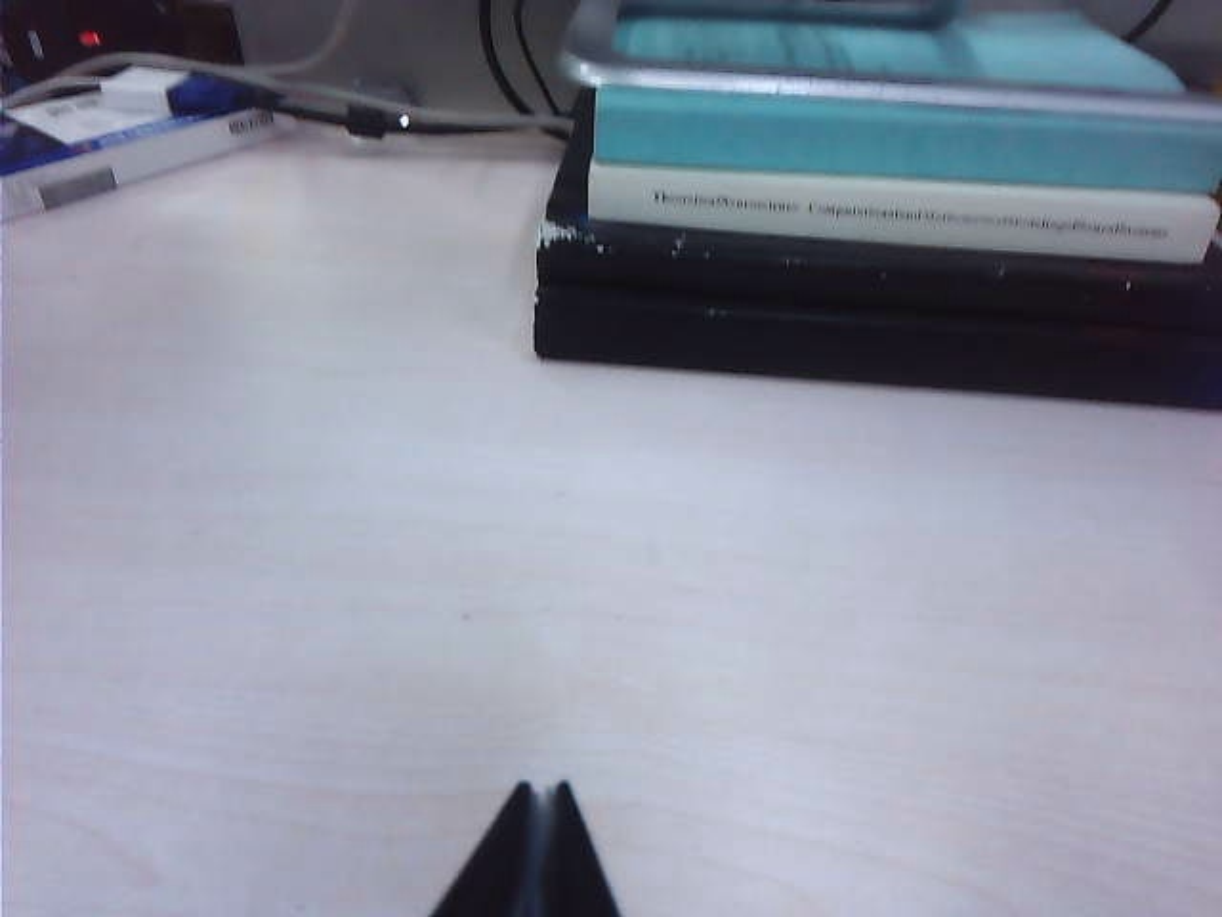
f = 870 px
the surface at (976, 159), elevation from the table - 0.081 metres
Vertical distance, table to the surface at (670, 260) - 0.045 metres
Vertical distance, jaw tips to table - 0.113 metres
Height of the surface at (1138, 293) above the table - 0.044 metres
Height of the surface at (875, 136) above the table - 0.088 metres
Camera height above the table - 0.203 metres
